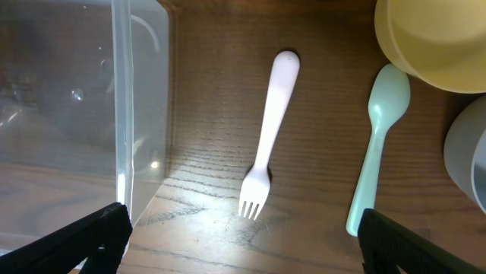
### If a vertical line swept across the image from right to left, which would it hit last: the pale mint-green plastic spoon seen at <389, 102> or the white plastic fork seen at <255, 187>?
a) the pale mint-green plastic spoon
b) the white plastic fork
b

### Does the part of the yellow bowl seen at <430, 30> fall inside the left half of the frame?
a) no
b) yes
a

